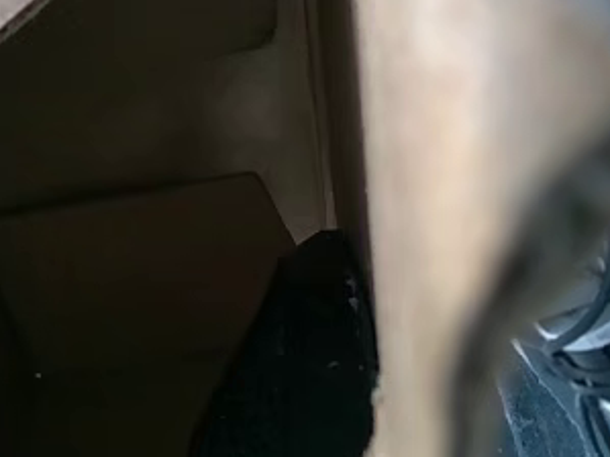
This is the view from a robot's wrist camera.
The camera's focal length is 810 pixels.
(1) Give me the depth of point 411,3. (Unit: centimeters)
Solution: 6.8 centimeters
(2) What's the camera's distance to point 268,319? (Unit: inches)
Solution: 2.9 inches
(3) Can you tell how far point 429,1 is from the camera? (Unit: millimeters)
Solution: 66 millimeters
